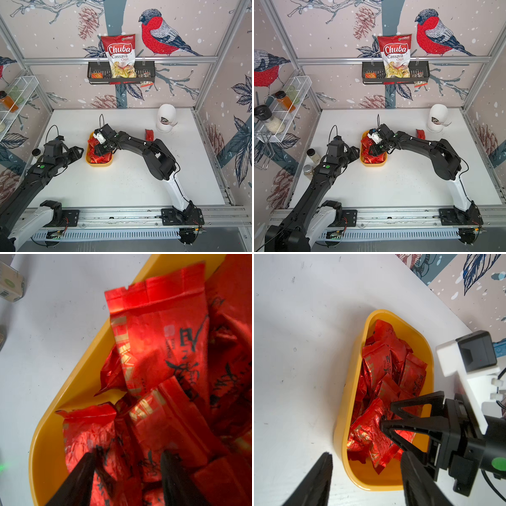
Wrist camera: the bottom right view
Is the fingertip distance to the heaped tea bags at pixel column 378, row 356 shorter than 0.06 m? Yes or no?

No

